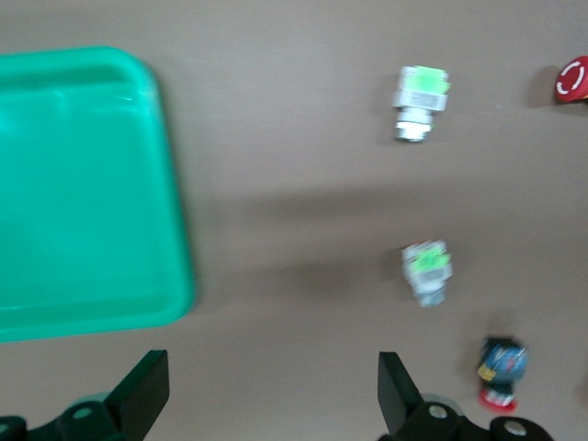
For the fingers to line up with the green tray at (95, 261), the hand should shift 20.5 cm to the left.
The vertical component of the green tray's offset from the gripper axis, in the wrist image, is 0.4 cm up.
The fingertips would draw even with the green tray after a forward move of 21.2 cm.
